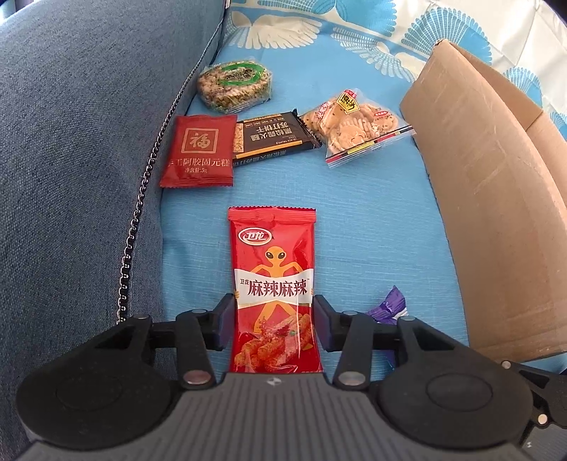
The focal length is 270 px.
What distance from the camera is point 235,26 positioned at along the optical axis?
366mm

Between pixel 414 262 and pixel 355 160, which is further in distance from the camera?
pixel 355 160

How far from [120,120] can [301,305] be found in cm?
14.9

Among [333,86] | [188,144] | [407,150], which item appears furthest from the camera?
[333,86]

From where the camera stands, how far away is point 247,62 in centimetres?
26.4

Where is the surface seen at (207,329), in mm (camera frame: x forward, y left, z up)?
(95, 26, -35)

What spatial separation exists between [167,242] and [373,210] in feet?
0.567

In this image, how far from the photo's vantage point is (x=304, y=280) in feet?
0.533

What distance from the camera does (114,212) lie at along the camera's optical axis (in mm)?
122

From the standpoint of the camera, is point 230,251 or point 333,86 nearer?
point 230,251

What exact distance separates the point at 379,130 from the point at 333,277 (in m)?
0.138

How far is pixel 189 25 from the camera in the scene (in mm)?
183

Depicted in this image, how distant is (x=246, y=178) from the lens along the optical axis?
217mm

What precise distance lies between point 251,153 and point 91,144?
5.46 inches

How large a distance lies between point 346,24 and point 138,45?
44.4 centimetres

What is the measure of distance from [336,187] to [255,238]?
3.84 inches

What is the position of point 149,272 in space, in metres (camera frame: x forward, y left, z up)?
(0.151, 0.079, -0.022)

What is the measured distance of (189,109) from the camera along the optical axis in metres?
0.255

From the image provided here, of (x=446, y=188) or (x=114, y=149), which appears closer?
(x=114, y=149)

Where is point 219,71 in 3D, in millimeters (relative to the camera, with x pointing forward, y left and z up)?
(254, 64, 189)

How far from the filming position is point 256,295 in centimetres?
15.5

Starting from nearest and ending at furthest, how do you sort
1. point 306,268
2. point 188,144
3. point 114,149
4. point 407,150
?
point 114,149 < point 306,268 < point 188,144 < point 407,150

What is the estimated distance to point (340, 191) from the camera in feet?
0.737
